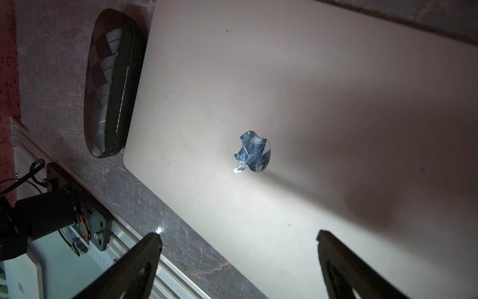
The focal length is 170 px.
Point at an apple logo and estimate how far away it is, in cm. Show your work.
Pixel: (253, 155)
Opposite edges: (242, 144), (269, 160)
Apparent size = sqrt((269 - 242)**2 + (160 - 144)**2) = 31 px
Real size ~ 2.6 cm
Depth = focal length * real size / apparent size = 170 * 2.6 / 31 = 14.3 cm
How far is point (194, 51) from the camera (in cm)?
15.4
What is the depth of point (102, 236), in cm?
27.9
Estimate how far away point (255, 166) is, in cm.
14.2
